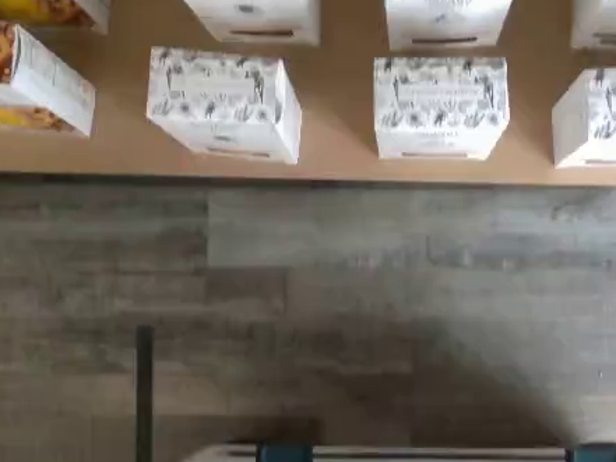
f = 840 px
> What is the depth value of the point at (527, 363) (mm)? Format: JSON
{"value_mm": 973}
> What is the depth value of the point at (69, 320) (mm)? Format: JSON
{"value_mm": 1040}
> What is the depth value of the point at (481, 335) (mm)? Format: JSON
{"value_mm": 982}
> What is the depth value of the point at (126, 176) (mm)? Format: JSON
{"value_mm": 1041}
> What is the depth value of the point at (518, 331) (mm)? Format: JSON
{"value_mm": 977}
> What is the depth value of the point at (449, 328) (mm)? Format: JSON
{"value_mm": 987}
